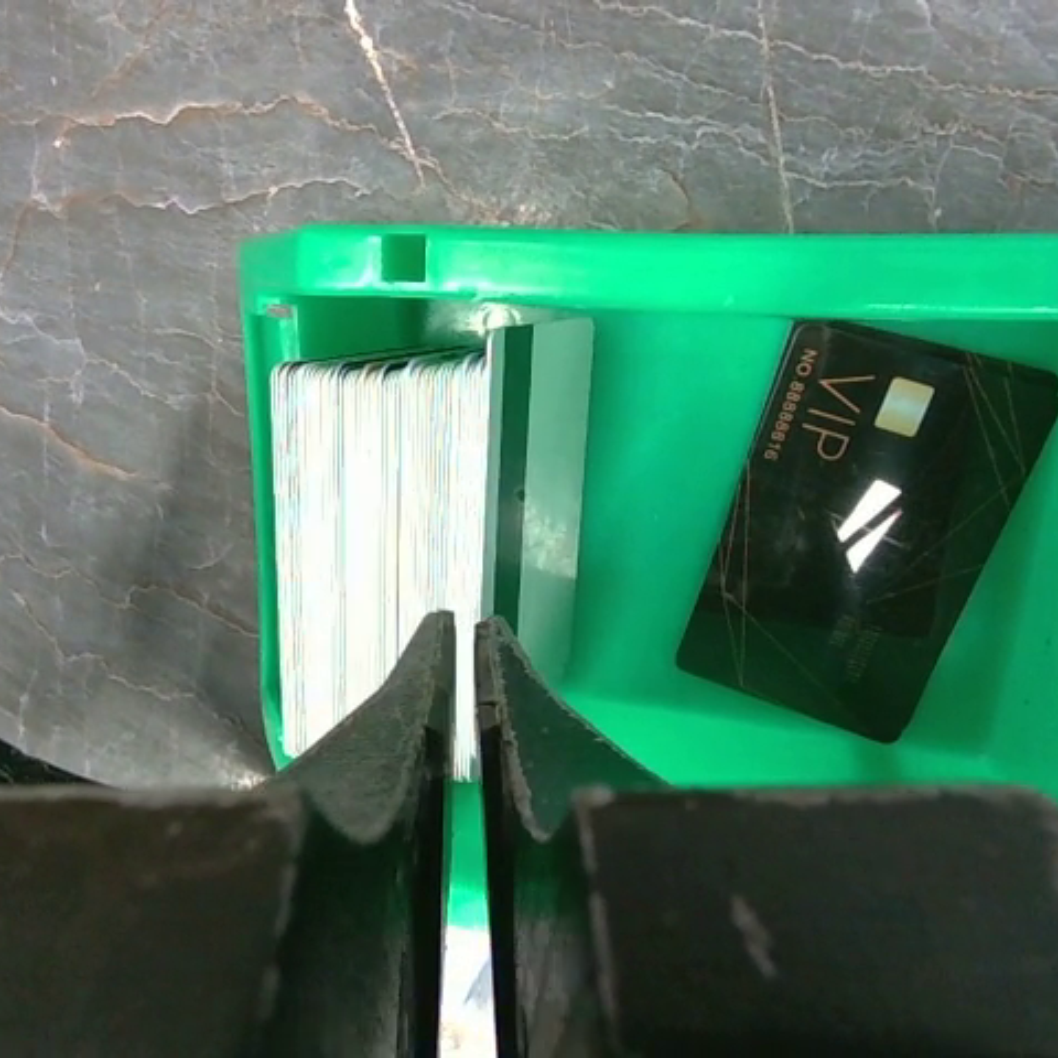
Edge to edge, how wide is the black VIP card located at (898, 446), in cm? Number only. 5.2
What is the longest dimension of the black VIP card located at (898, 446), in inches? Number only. 3.3
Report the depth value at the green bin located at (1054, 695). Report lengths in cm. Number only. 17.2
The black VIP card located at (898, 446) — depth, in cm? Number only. 17.8
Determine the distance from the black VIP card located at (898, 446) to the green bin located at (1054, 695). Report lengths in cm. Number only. 5.9
